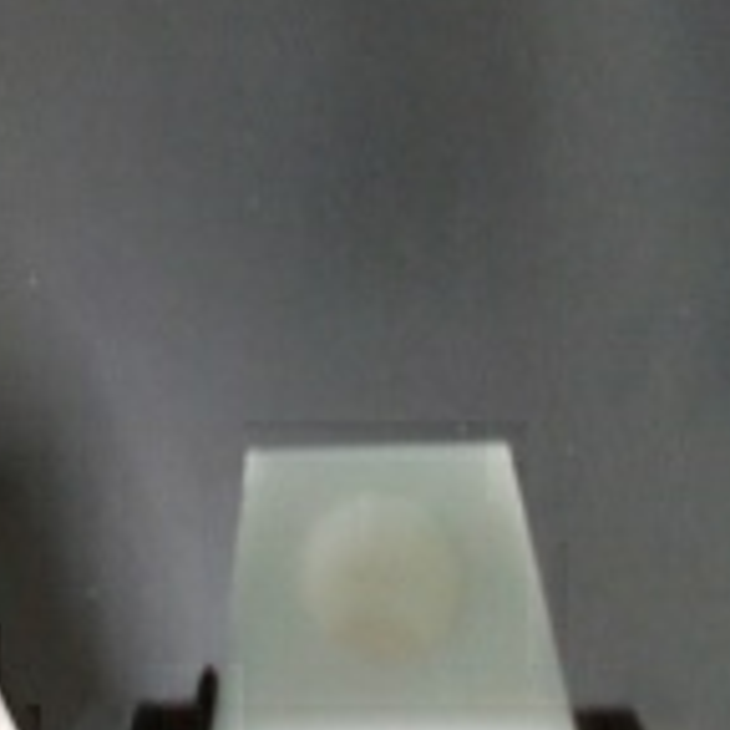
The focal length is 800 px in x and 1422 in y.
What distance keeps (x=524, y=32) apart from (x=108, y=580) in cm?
8.5

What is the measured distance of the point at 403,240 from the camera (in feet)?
0.408

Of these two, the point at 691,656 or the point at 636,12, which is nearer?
the point at 636,12

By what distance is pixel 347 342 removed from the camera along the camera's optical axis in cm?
12.8

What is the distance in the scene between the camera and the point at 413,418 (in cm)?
13.1

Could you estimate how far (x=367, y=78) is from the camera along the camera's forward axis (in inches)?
4.67

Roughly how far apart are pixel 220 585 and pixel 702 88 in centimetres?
8.9

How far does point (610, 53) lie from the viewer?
119 mm

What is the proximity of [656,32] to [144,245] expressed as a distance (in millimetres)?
79

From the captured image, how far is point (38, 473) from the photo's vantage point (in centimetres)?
13.2

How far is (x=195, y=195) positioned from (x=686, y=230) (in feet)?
0.249

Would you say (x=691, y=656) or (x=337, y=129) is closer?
(x=337, y=129)

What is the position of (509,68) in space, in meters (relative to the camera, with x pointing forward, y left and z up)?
(0.119, -0.021, 0.025)

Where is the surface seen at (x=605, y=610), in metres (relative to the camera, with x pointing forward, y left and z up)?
(0.141, -0.041, -0.024)

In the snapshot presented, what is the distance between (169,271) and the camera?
124mm

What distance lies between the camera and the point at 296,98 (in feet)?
0.391

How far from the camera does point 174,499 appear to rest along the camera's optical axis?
133 millimetres

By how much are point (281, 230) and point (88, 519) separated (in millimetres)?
44

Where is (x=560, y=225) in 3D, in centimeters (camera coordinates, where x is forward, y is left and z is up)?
(12.5, -3.0, 1.2)

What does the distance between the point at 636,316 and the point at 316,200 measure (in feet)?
0.169
